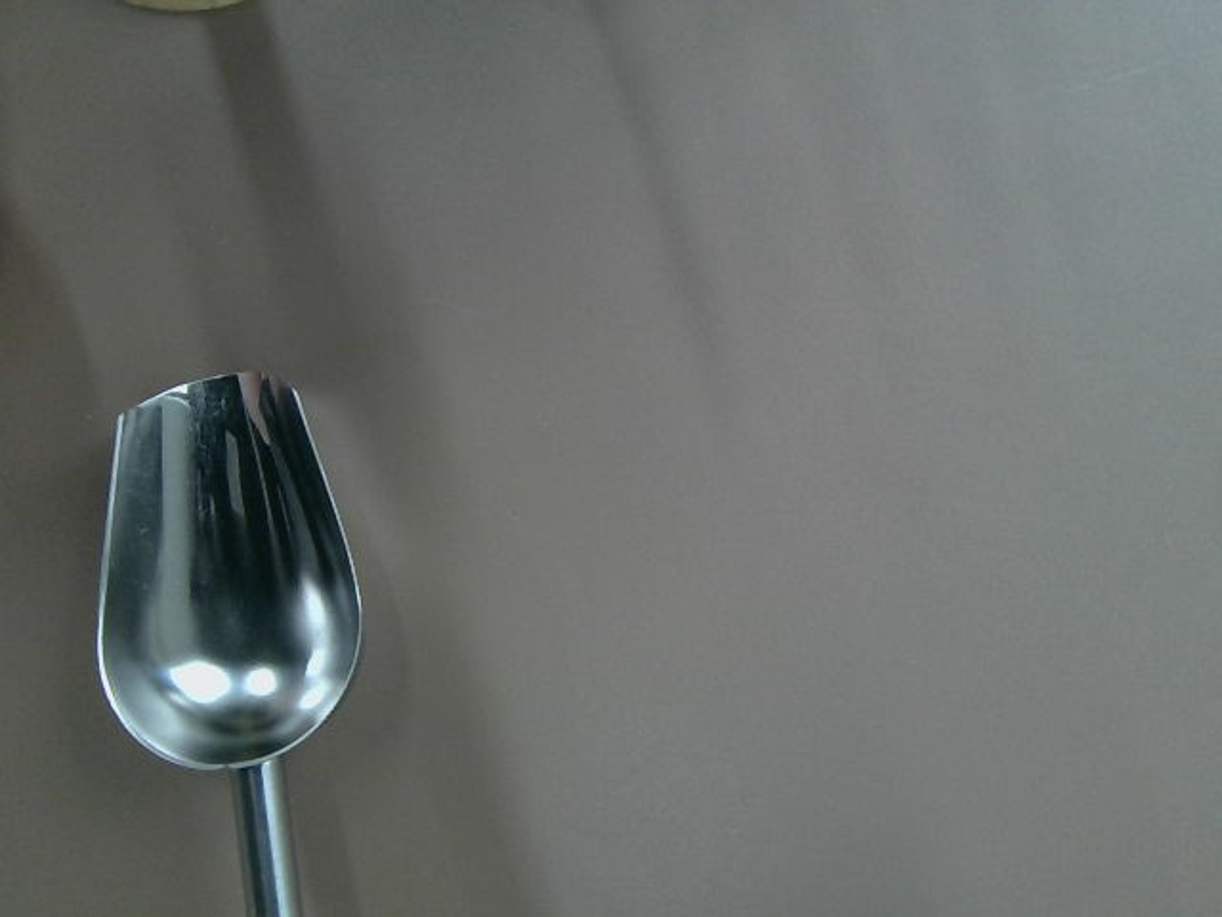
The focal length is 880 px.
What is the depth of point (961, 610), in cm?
36.8
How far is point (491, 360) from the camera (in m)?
0.363
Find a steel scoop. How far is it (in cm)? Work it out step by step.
Position in the image: (231, 600)
Edge pixels: (97, 633), (358, 651)
Size in the image = √((358 - 97)² + (651 - 633)²) = 262 px
True size ≈ 9.7 cm
Distance from the camera = focal length × true size / size in the image = 880 × 9.7 / 262 = 32.6 cm
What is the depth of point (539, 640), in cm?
36.7
